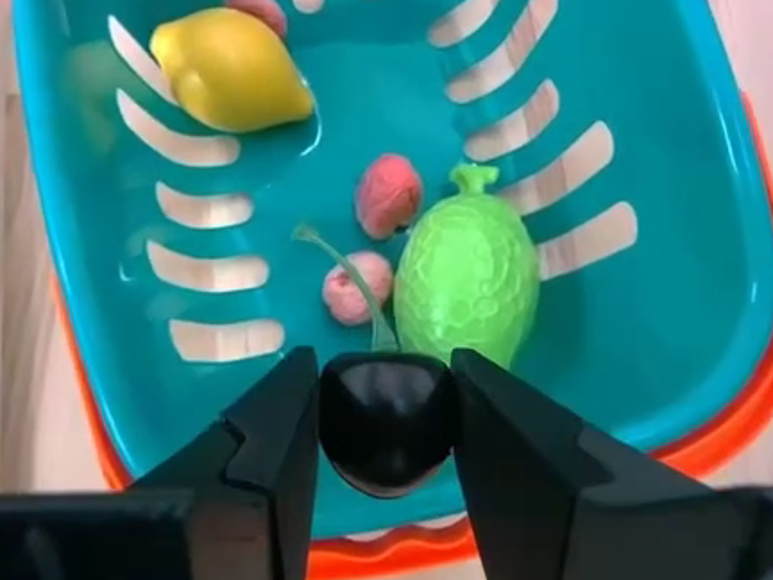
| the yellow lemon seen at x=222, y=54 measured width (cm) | 4 |
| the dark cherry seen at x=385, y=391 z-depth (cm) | 9 |
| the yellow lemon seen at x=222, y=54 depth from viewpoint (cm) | 20 |
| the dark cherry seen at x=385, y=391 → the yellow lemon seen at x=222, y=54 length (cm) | 15 |
